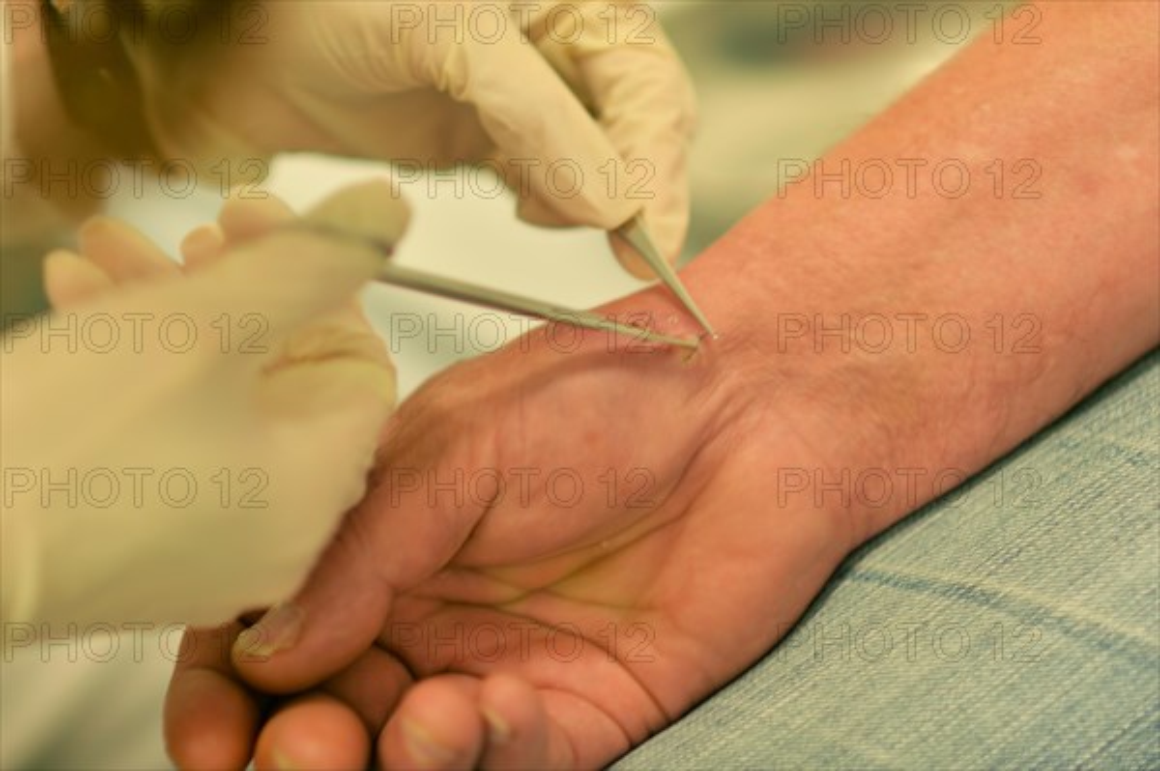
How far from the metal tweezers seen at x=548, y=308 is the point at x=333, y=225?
The metal tweezers seen at x=548, y=308 lies at a distance from the point at x=333, y=225 of about 0.053 m.
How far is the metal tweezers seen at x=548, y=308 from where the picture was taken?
The camera sees the metal tweezers seen at x=548, y=308 at a depth of 0.391 m.
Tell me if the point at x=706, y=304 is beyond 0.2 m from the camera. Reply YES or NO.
YES
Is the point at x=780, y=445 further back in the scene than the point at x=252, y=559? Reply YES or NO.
YES
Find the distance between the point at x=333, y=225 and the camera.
Seen from the camera, the point at x=333, y=225 lies at a depth of 0.361 m.
